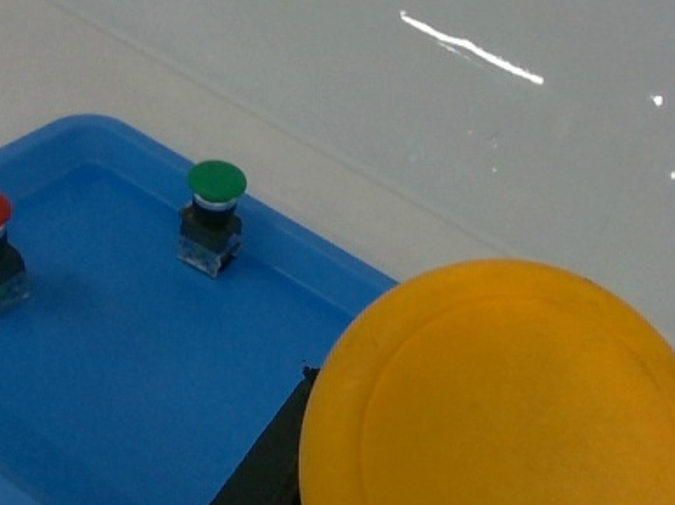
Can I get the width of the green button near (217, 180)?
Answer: 3.6 cm.
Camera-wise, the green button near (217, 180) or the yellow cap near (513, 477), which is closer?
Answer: The yellow cap.
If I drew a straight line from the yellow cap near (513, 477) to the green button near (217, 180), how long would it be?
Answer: 40.1 cm.
